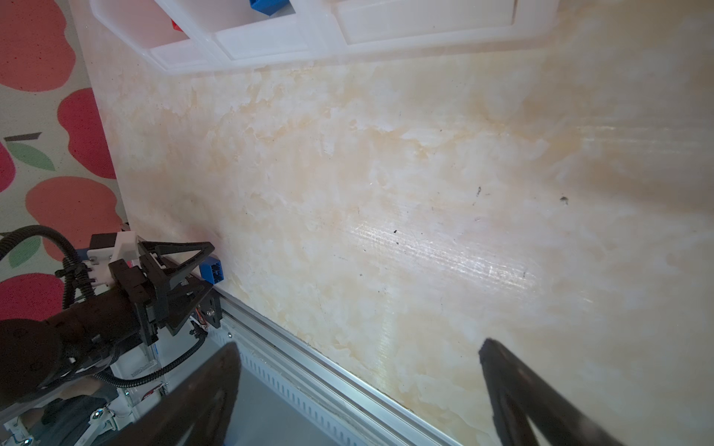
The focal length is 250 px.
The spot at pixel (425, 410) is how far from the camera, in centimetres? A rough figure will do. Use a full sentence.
Looking through the camera, the spot at pixel (425, 410) is about 24 cm away.
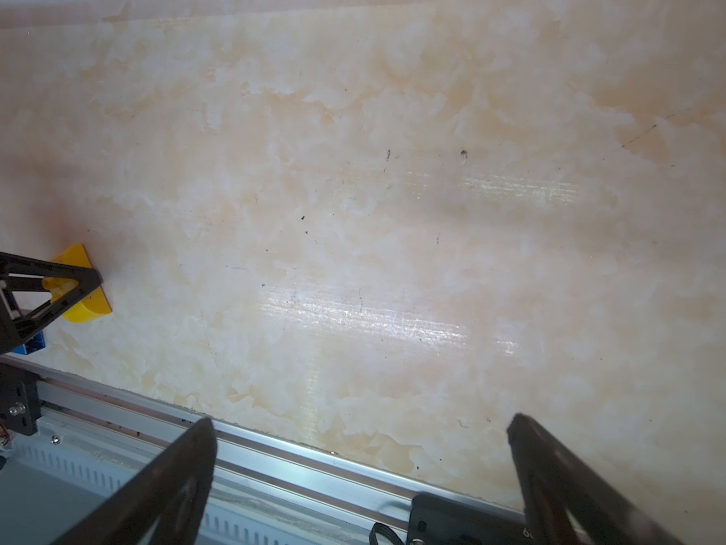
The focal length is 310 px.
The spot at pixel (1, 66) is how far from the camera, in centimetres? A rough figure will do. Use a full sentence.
Looking through the camera, the spot at pixel (1, 66) is about 25 cm away.
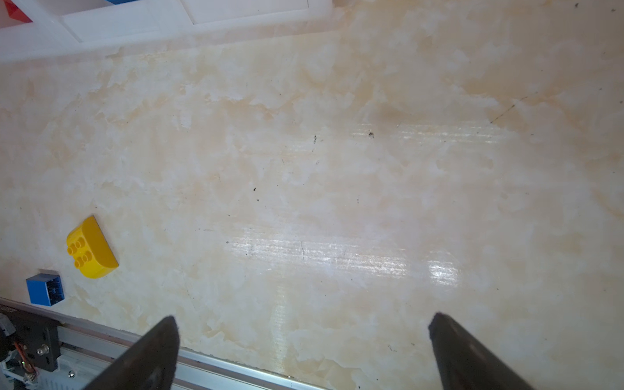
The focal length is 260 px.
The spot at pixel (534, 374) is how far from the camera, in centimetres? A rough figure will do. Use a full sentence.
Looking through the camera, the spot at pixel (534, 374) is about 21 cm away.
